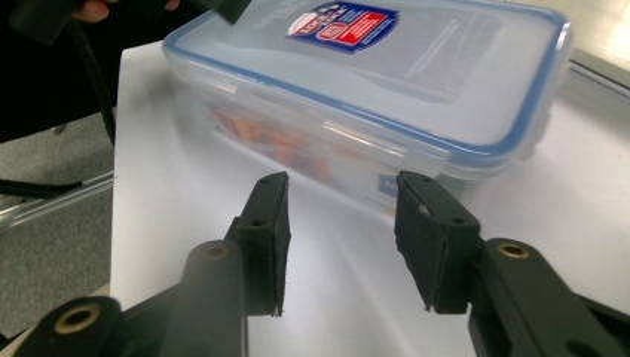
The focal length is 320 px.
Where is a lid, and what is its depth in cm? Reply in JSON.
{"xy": [434, 67], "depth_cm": 14.3}
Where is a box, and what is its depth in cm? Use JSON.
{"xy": [366, 88], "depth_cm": 13.9}
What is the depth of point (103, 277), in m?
0.99
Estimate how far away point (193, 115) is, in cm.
25.4
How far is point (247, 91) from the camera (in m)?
0.16
